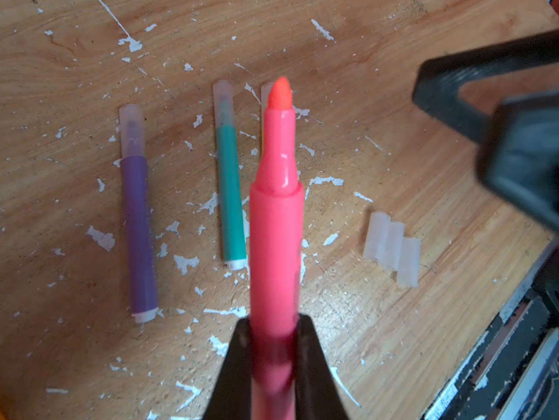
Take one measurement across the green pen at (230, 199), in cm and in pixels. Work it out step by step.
Actual span ≈ 13.4 cm
Opposite edges: (220, 80), (236, 269)
Span in the image = √((236 − 220)² + (269 − 80)²) = 190 px
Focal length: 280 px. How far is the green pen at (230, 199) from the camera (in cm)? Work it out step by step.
Depth = focal length × actual span / span in the image = 280 × 13.4 / 190 = 19.7 cm
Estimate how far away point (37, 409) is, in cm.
15.8
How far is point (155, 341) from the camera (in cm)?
18.0
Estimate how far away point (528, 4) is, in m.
0.395
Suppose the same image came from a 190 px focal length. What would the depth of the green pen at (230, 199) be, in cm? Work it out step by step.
Depth = focal length × actual span / span in the image = 190 × 13.4 / 190 = 13.4 cm
